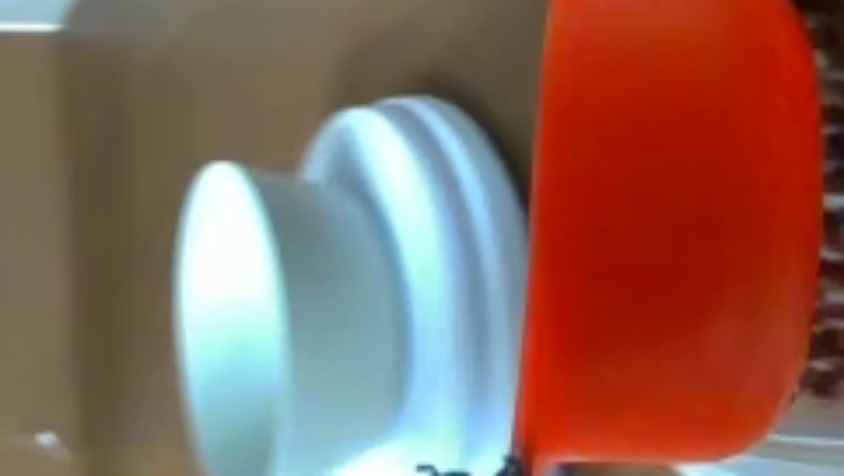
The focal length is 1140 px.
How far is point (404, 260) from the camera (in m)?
0.373
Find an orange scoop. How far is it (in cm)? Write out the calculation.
Position in the image: (677, 124)
Edge pixels: (535, 204), (818, 222)
Span in the image = √((818 - 535)² + (222 - 204)²) = 284 px
Physical span ≈ 2.6 cm
Depth = focal length × physical span / span in the image = 1140 × 2.6 / 284 = 10.4 cm
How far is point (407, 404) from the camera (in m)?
0.372
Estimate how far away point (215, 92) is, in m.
0.702
